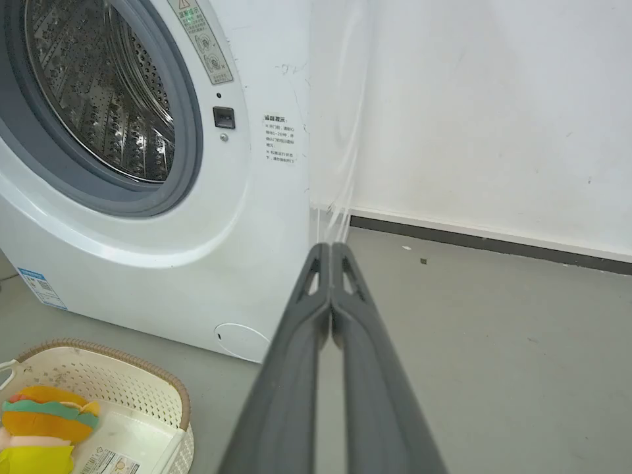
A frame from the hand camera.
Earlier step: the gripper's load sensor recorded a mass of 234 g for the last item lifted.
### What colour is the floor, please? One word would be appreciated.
Grey

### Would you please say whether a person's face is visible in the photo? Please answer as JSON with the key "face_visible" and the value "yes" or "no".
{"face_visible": "no"}

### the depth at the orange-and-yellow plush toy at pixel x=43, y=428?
44.2 cm

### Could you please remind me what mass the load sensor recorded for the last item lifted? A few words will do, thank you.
It recorded 234 g.

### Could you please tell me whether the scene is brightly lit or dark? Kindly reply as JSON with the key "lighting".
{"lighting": "bright"}

